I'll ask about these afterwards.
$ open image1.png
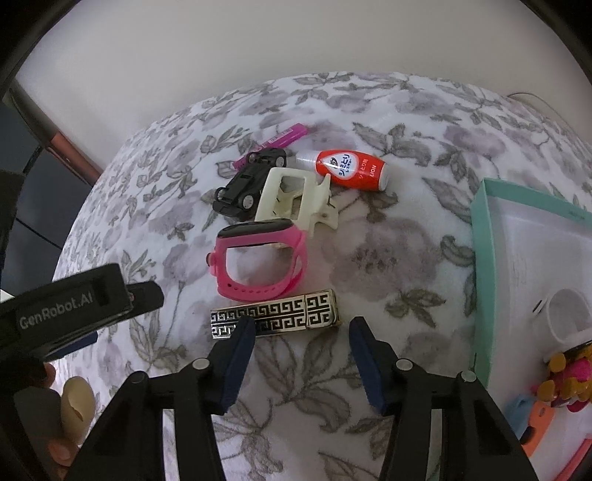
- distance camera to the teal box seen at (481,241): 102 mm.
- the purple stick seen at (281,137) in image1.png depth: 196 mm.
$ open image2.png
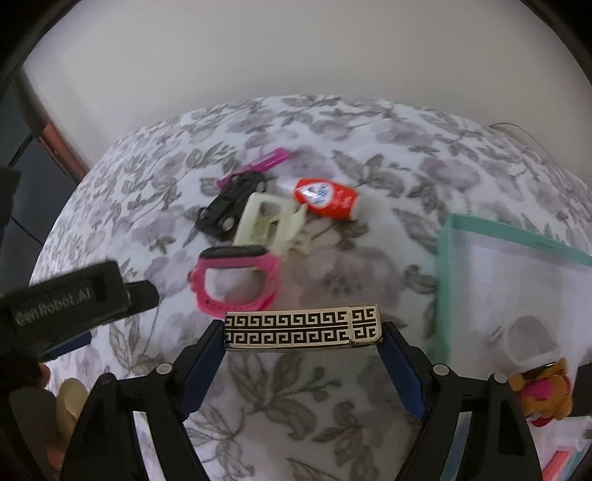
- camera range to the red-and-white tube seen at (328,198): 165 mm.
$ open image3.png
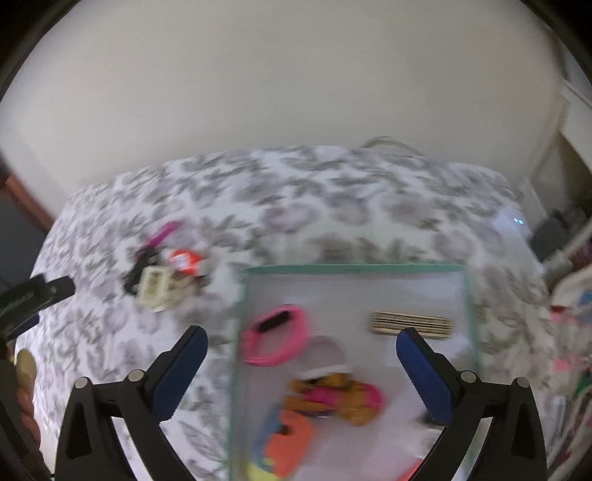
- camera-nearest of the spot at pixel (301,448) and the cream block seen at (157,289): The spot at pixel (301,448).
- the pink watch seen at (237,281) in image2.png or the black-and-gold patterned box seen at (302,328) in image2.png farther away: The pink watch.
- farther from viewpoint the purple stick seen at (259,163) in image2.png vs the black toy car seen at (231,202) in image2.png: The purple stick.
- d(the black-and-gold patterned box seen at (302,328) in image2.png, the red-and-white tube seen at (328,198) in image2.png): 100 mm.
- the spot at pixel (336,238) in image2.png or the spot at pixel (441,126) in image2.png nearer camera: The spot at pixel (336,238) in image2.png.
